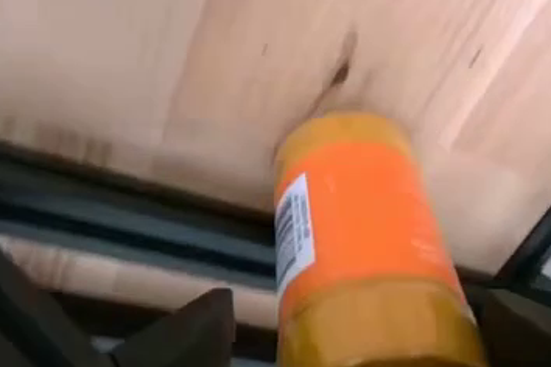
[request] Shift the hand to face the orange bottle at column 368, row 262: how much over and up or down (cm)? Use a full sentence.
[reply] For a straight-on approach to the orange bottle at column 368, row 262, shift the end effector 0.1 centimeters to the right and 1.2 centimeters up.
